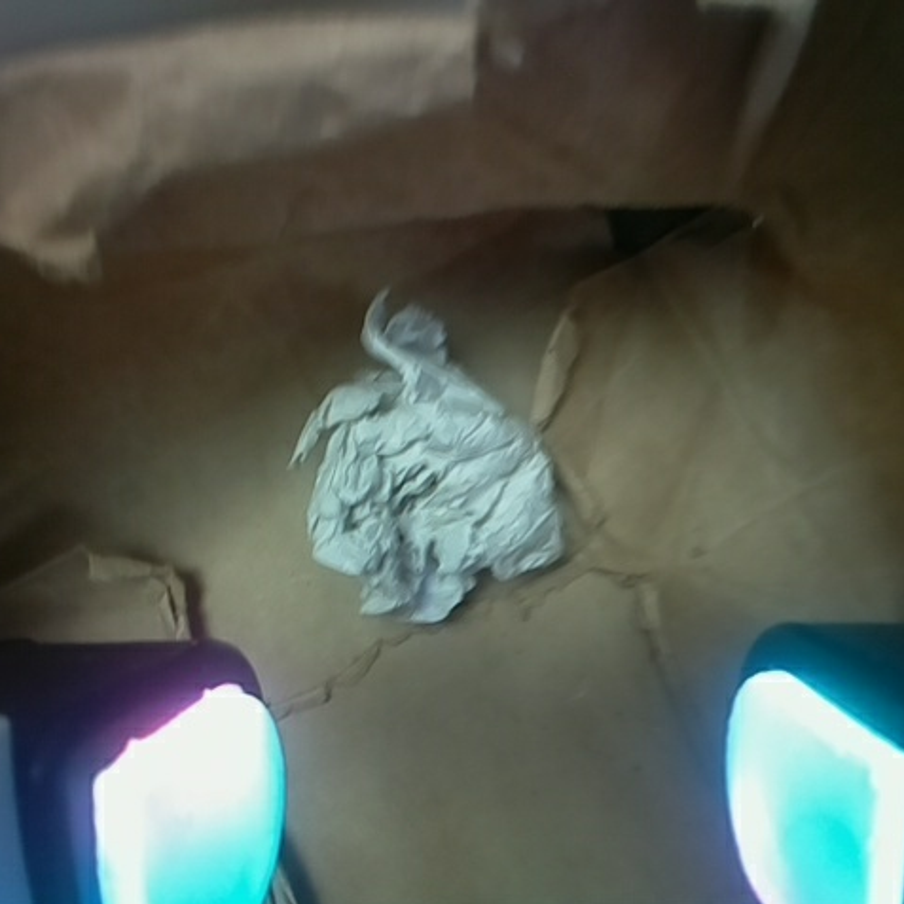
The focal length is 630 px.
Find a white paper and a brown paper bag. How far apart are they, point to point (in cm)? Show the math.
White paper: at (429, 484), depth ≈ 13.4 cm
Brown paper bag: at (817, 417), depth ≈ 15.2 cm
Difference across the image ≈ 9.6 cm
Depth difference = 15.2 - 13.4 = 1.8 cm
Straight-line distance = √(difference across the image² + depth difference²) = √(9.6² + 1.8²) = 9.8 cm
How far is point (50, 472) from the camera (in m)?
0.151
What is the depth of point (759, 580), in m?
0.155
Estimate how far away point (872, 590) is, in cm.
15.3
